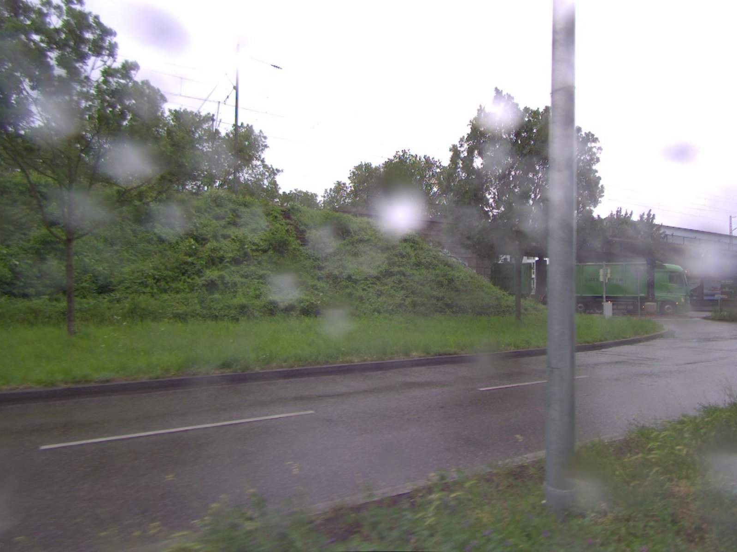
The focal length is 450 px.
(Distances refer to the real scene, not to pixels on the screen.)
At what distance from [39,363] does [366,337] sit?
21.8ft

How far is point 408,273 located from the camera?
871 inches

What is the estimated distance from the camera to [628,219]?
72403mm

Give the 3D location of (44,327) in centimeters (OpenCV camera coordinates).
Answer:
(-806, 123, 1171)

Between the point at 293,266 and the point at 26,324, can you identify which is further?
the point at 293,266

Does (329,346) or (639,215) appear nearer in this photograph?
(329,346)

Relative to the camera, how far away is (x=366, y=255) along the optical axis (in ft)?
74.9

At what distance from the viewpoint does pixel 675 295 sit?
31.9m

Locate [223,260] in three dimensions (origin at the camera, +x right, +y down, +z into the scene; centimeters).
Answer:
(-588, -62, 1881)

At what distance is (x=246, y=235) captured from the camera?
69.5 ft

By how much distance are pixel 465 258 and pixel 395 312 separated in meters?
17.3

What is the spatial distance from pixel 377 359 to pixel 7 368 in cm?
687

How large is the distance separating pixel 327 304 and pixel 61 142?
9195 mm

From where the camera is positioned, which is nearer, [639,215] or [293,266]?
[293,266]

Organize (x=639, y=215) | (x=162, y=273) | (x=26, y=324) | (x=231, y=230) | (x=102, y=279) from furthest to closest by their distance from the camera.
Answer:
(x=639, y=215), (x=231, y=230), (x=162, y=273), (x=102, y=279), (x=26, y=324)

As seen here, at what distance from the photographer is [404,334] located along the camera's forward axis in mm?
12829

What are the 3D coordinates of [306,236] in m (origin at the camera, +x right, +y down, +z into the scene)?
(-3.07, -1.88, 22.70)

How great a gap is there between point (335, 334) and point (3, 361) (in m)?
6.85

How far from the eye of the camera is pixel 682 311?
104ft

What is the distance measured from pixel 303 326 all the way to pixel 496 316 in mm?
8344

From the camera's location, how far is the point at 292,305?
16.5 metres

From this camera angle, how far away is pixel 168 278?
16.9m

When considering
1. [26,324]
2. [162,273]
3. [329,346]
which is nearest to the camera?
[329,346]
